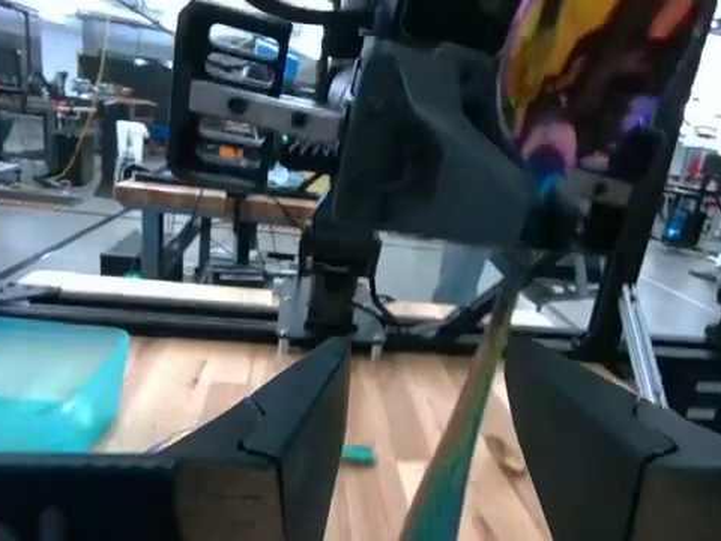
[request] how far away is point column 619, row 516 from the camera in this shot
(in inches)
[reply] around 2.4in
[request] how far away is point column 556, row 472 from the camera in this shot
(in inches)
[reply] around 3.1in
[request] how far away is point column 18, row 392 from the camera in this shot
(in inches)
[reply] around 16.3in
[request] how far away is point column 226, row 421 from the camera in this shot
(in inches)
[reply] around 2.6in
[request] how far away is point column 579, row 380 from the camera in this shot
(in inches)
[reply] around 3.1in
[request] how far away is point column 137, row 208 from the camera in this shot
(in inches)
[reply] around 59.2in
